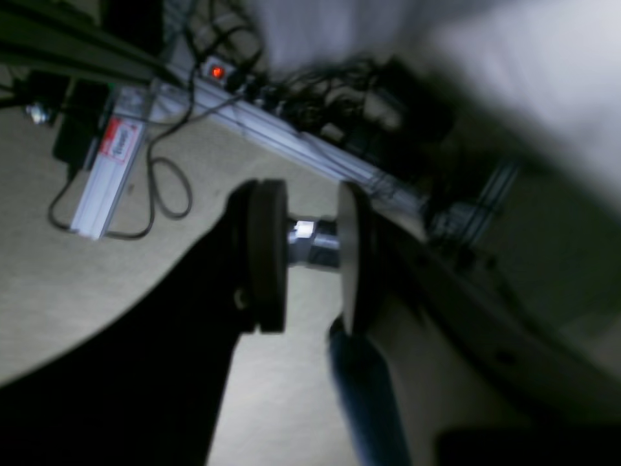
Estimate how far from the lens the red light near [217, 72] is. Report lengths in m.
0.668 m

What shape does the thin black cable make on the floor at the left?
A loose, curving loop

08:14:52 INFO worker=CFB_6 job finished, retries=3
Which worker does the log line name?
CFB_6

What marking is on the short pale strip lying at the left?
A red and white printed label

Checking: how far is the spot at [570, 391] from my camera right now (m)?
0.050 m

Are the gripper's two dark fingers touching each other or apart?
The two fingers are apart, with a gap between them.

